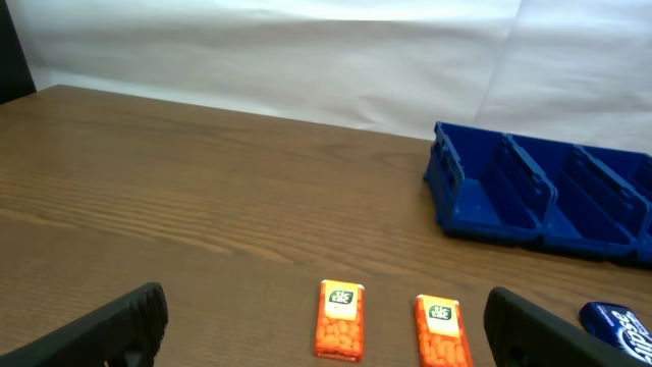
<question>Need to align with the blue packet: what's my horizontal and vertical correction?
A) right 9.3 inches; up 6.0 inches
B) left 9.3 inches; down 6.0 inches
C) right 9.3 inches; down 6.0 inches
D) left 9.3 inches; up 6.0 inches</question>
<answer>C</answer>
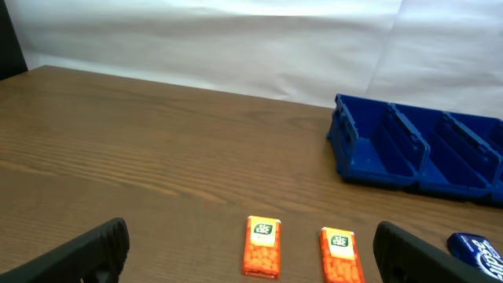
<question>Need to align with the orange box near x=262, y=246: what's my horizontal and vertical correction?
A) right 0.4 inches; down 5.5 inches
B) right 0.4 inches; up 5.5 inches</question>
<answer>A</answer>
